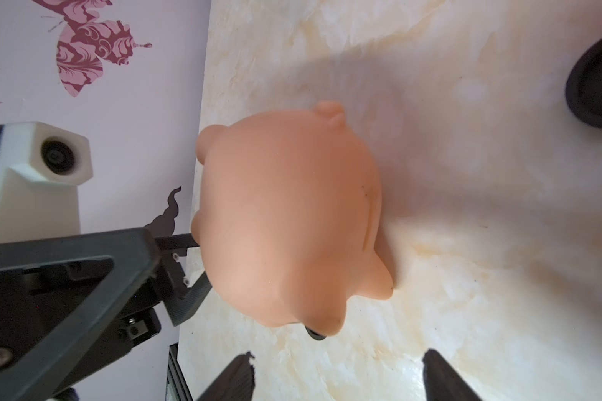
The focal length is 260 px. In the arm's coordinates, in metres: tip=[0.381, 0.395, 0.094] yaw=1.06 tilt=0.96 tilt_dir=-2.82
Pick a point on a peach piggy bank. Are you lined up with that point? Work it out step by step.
Peach piggy bank: at (285, 222)
Going straight down, the gripper lands at: (435, 329)
Offset right in the picture: about -0.027 m
Offset up in the picture: about 0.052 m
Picture right, in the arm's axes = (cos(yaw), sin(yaw)) = (cos(1.06), sin(1.06)) = (0.489, 0.872)
Picture up, in the arm's axes = (-sin(yaw), cos(yaw)) = (-0.872, 0.489)
Move = offset right * picture right + offset up * picture up = -0.027 * (0.489, 0.872) + 0.052 * (-0.872, 0.489) = (-0.059, 0.002) m
New position = tip + move = (0.381, 0.395) + (-0.059, 0.002) = (0.322, 0.397) m
Distance to move = sqrt((-0.059)^2 + 0.002^2) = 0.059 m
Lined up (within 0.02 m)? 0.059 >= 0.02, so no
